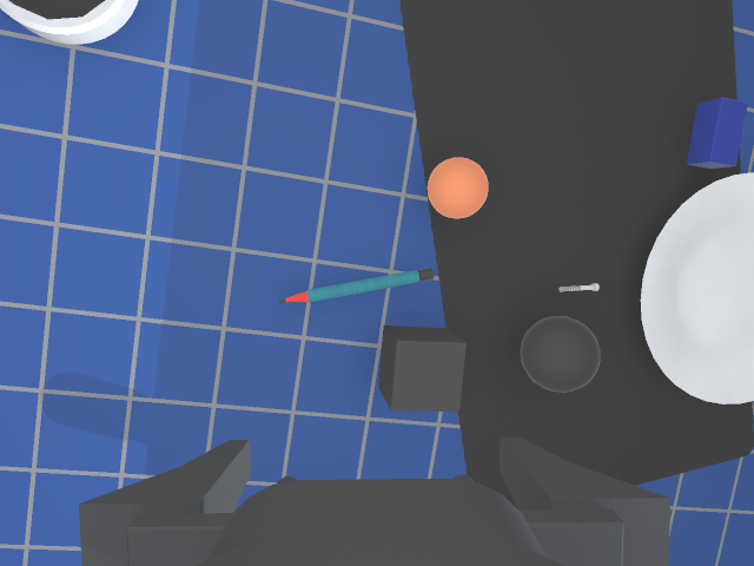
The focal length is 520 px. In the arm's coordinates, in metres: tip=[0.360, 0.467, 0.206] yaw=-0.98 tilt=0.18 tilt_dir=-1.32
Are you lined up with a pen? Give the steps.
Pen: pixel (362, 285)
Where the gripper would land: (320, 310)
Error right in the image ≈ 0.030 m
Error up in the image ≈ 0.018 m
Image right, in the arm's axes = (cos(yaw), sin(yaw)) = (cos(-0.98), sin(-0.98)) = (0.557, -0.830)
Image up, in the arm's axes = (-sin(yaw), cos(yaw)) = (0.830, 0.557)
Move = error right * image right + error up * image up = 0.030 * (0.557, -0.830) + 0.018 * (0.830, 0.557) = (0.032, -0.015) m
Target = tip + move = (0.360, 0.467) + (0.032, -0.015) = (0.392, 0.452) m
Length of the move = sqrt(0.032^2 + (-0.015)^2) = 0.035 m
Lined up (within 0.02 m)? 0.035 >= 0.02, so no
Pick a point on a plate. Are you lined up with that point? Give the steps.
Plate: pixel (705, 294)
Where the gripper would land: (320, 310)
Error right in the image ≈ 0.320 m
Error up in the image ≈ 0.003 m
Image right, in the arm's axes = (cos(yaw), sin(yaw)) = (cos(-0.98), sin(-0.98)) = (0.557, -0.830)
Image up, in the arm's axes = (-sin(yaw), cos(yaw)) = (0.830, 0.557)
Move = error right * image right + error up * image up = 0.320 * (0.557, -0.830) + 0.003 * (0.830, 0.557) = (0.181, -0.264) m
Target = tip + move = (0.360, 0.467) + (0.181, -0.264) = (0.541, 0.203) m
Length of the move = sqrt(0.181^2 + (-0.264)^2) = 0.320 m
Lined up (within 0.02 m)? 0.320 >= 0.02, so no
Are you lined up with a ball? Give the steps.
Ball: pixel (457, 188)
Where the gripper would land: (320, 310)
Error right in the image ≈ 0.090 m
Error up in the image ≈ 0.088 m
Image right, in the arm's axes = (cos(yaw), sin(yaw)) = (cos(-0.98), sin(-0.98)) = (0.557, -0.830)
Image up, in the arm's axes = (-sin(yaw), cos(yaw)) = (0.830, 0.557)
Move = error right * image right + error up * image up = 0.090 * (0.557, -0.830) + 0.088 * (0.830, 0.557) = (0.123, -0.026) m
Target = tip + move = (0.360, 0.467) + (0.123, -0.026) = (0.483, 0.441) m
Length of the move = sqrt(0.123^2 + (-0.026)^2) = 0.126 m
Lined up (within 0.02 m)? 0.126 >= 0.02, so no
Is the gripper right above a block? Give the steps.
Block: pixel (716, 133)
Where the gripper would land: (320, 310)
Error right in the image ≈ 0.300 m
Error up in the image ≈ 0.130 m
Image right, in the arm's axes = (cos(yaw), sin(yaw)) = (cos(-0.98), sin(-0.98)) = (0.557, -0.830)
Image up, in the arm's axes = (-sin(yaw), cos(yaw)) = (0.830, 0.557)
Move = error right * image right + error up * image up = 0.300 * (0.557, -0.830) + 0.130 * (0.830, 0.557) = (0.275, -0.177) m
Target = tip + move = (0.360, 0.467) + (0.275, -0.177) = (0.635, 0.290) m
Length of the move = sqrt(0.275^2 + (-0.177)^2) = 0.327 m
Lined up (within 0.02 m)? 0.327 >= 0.02, so no
